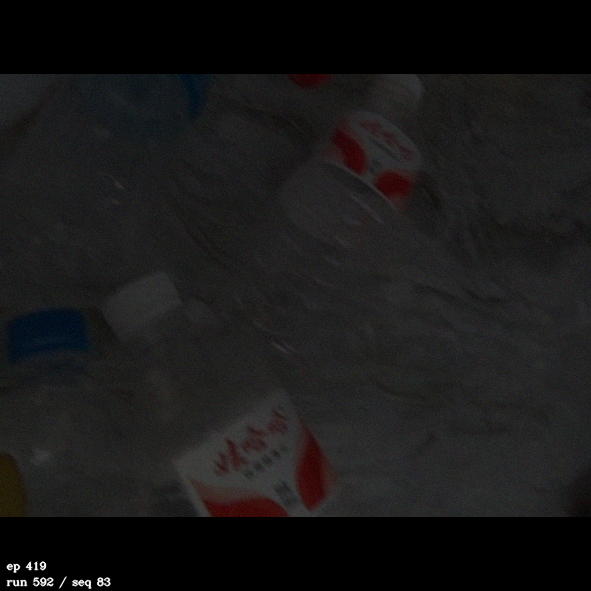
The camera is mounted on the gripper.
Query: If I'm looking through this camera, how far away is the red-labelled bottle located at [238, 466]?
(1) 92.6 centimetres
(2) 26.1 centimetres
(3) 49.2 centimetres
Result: 2
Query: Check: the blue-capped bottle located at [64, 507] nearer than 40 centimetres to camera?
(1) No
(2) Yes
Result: 2
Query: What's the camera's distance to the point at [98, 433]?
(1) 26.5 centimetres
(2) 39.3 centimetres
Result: 1
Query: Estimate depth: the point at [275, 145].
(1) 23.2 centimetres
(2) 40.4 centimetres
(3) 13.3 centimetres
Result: 2
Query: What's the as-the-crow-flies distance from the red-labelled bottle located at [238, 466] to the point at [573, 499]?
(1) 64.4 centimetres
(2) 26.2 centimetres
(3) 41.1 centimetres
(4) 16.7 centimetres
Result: 2
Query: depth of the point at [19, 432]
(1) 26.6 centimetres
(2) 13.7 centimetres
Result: 1
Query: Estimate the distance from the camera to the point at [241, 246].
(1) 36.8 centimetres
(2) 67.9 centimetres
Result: 1
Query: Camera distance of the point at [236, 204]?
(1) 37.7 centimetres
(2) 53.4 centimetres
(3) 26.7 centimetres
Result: 1
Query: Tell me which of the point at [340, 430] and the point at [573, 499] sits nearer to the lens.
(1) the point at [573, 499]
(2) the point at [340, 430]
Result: 2
